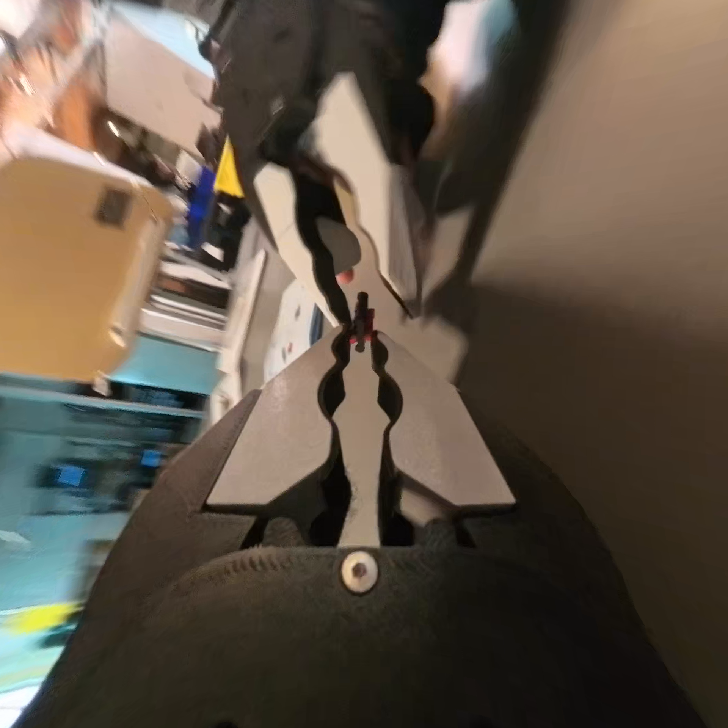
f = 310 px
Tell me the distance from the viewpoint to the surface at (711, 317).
0.08 meters
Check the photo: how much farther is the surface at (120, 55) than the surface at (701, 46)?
4.41 meters
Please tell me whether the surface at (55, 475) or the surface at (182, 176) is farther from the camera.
the surface at (55, 475)
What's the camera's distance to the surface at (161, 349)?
3.96 meters
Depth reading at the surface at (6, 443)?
3.73 meters
